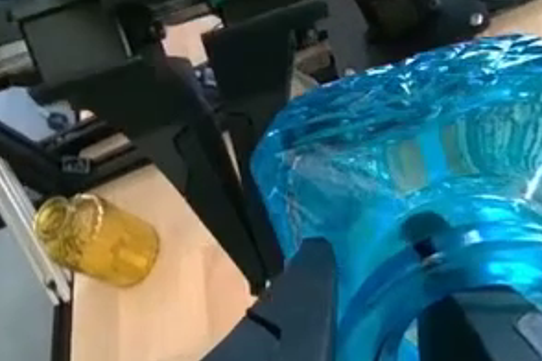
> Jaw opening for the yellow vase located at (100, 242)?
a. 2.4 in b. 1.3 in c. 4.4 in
a
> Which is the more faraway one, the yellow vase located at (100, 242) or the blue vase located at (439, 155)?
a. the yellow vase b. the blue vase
a
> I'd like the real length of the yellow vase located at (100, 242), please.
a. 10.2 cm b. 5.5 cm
a
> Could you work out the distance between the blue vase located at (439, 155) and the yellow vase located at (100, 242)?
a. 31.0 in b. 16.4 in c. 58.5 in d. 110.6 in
b
